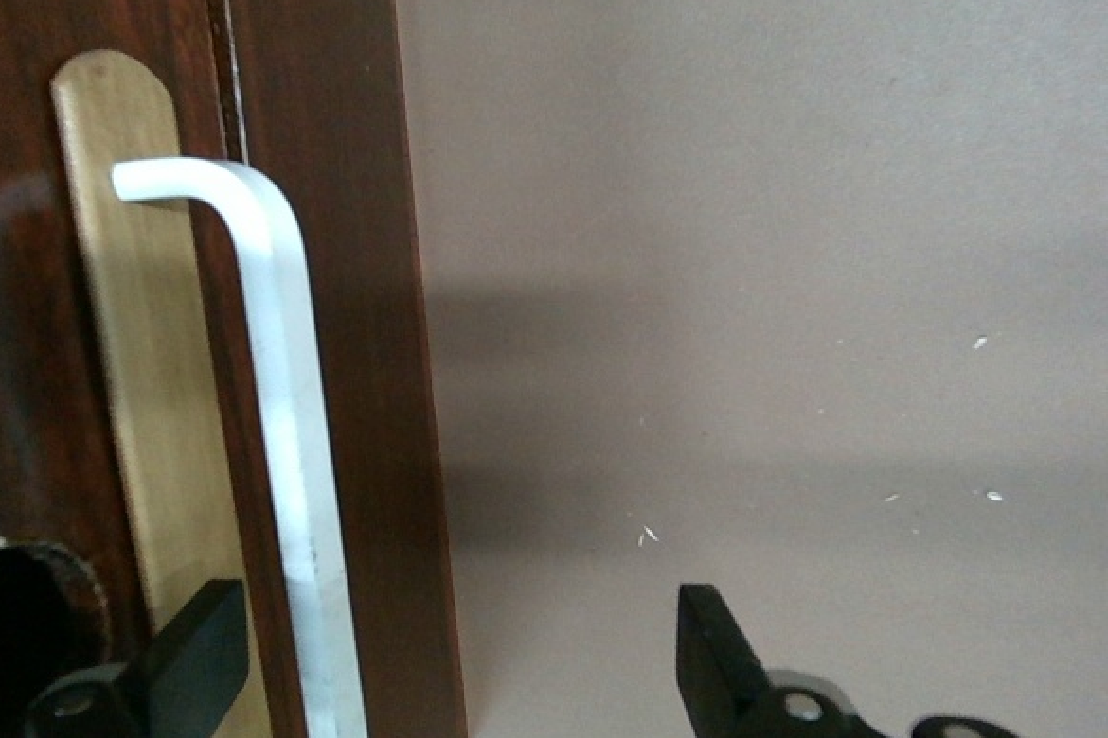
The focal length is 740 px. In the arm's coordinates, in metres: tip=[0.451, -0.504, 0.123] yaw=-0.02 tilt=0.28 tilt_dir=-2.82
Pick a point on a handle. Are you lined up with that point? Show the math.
Handle: pixel (256, 210)
Spot straight below the gripper: (570, 443)
Offset right in the image ≈ -0.028 m
Offset up in the image ≈ 0.091 m
Image right, in the arm's axes = (cos(yaw), sin(yaw)) = (cos(-0.02), sin(-0.02)) = (1.000, -0.020)
Image up, in the arm's axes = (-sin(yaw), cos(yaw)) = (0.020, 1.000)
Move = offset right * image right + offset up * image up = -0.028 * (1.000, -0.020) + 0.091 * (0.020, 1.000) = (-0.026, 0.092) m
Goal = tip + move = (0.451, -0.504) + (-0.026, 0.092) = (0.425, -0.412) m
Distance to move = sqrt((-0.026)^2 + 0.092^2) = 0.096 m
Lined up (within 0.02 m)? 0.096 >= 0.02, so no
